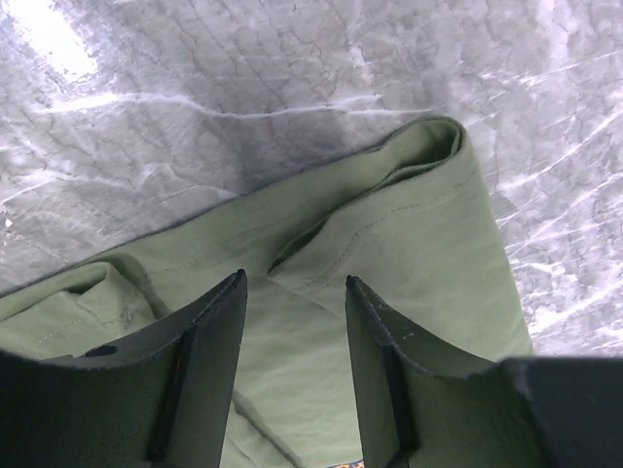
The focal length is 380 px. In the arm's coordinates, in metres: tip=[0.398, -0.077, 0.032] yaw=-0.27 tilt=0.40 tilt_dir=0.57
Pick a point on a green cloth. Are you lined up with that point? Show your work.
Green cloth: at (394, 214)
Spot straight below the gripper: (286, 258)
Gap right in the picture ≈ 0.048 m
Gap up in the picture ≈ 0.014 m
Picture right, in the arm's axes = (cos(yaw), sin(yaw)) = (cos(-0.27), sin(-0.27)) = (0.964, -0.267)
Picture up, in the arm's axes = (-sin(yaw), cos(yaw)) = (0.267, 0.964)
Move = gap right × picture right + gap up × picture up = 0.048 × (0.964, -0.267) + 0.014 × (0.267, 0.964) = (0.050, 0.001) m
Target = tip + move = (0.398, -0.077) + (0.050, 0.001) = (0.448, -0.076) m
Distance to move = √(0.050² + 0.001²) = 0.050 m
Lined up (within 0.02 m)? 0.050 ≥ 0.02, so no
